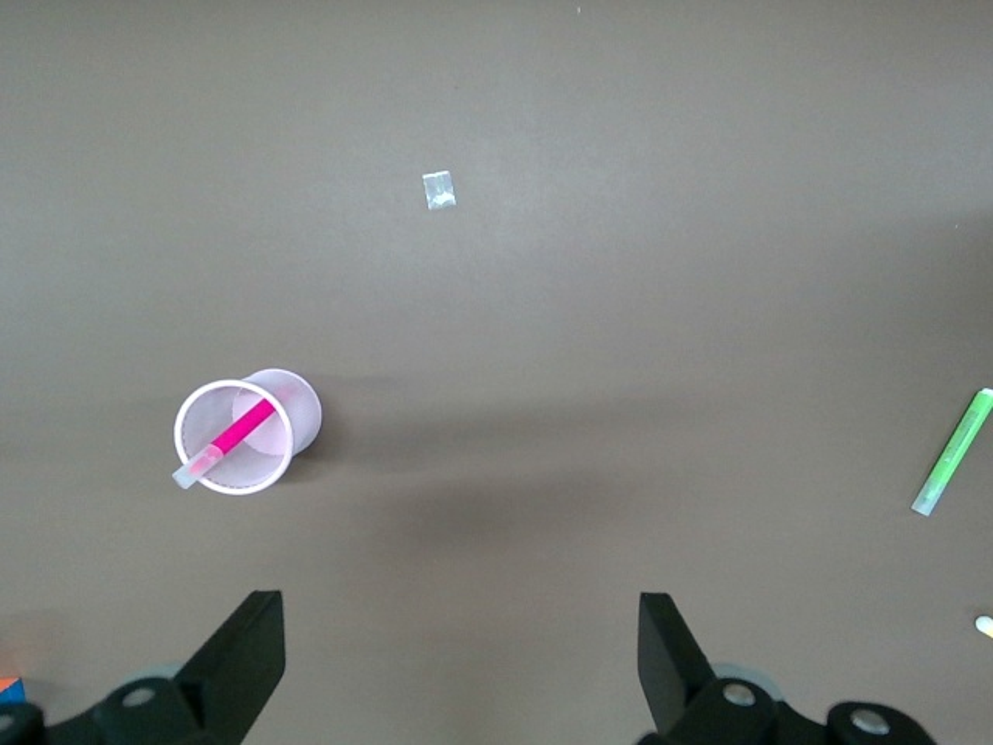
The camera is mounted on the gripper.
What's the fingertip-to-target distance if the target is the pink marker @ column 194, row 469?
approx. 14.3 inches

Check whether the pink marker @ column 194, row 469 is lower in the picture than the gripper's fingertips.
no

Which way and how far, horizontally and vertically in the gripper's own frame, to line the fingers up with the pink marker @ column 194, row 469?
left: 8.7 inches, down: 1.2 inches

